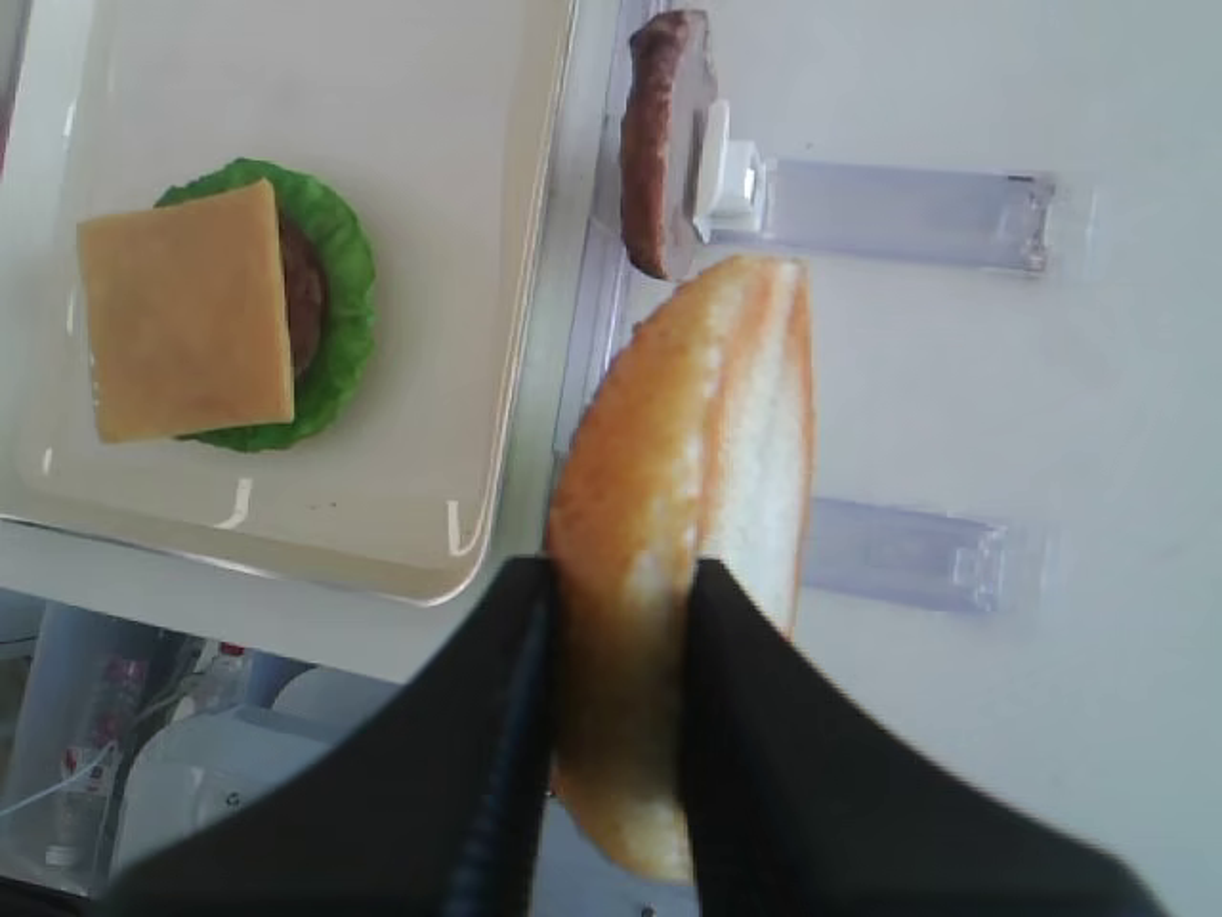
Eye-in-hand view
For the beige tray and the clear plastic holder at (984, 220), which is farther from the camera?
beige tray
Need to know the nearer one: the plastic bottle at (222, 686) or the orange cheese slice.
orange cheese slice
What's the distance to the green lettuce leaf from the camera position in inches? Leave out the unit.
14.7
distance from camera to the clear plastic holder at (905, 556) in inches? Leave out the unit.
13.4
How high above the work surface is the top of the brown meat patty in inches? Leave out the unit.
1.8
